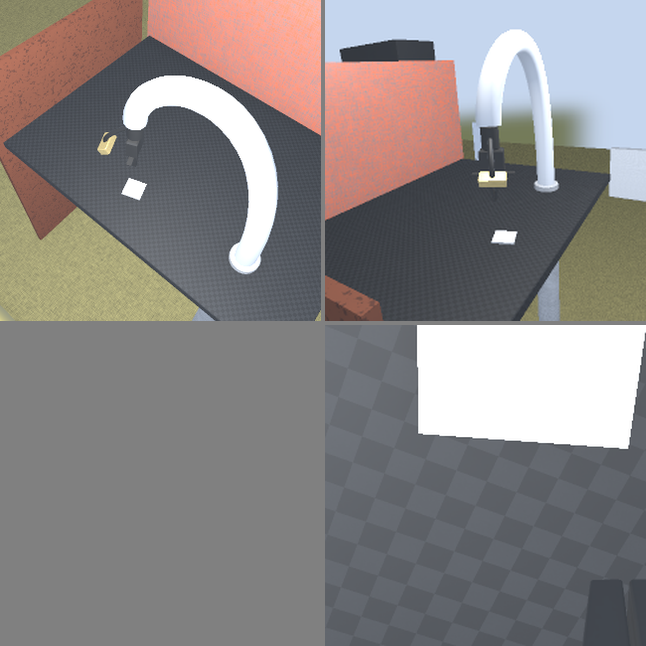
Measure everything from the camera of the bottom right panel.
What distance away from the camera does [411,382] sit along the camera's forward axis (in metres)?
0.210

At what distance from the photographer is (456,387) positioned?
0.204 metres

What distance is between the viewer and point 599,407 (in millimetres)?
204

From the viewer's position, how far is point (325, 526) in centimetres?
24.1

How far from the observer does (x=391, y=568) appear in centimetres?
24.9

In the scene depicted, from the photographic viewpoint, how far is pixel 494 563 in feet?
0.801

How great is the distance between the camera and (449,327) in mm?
195
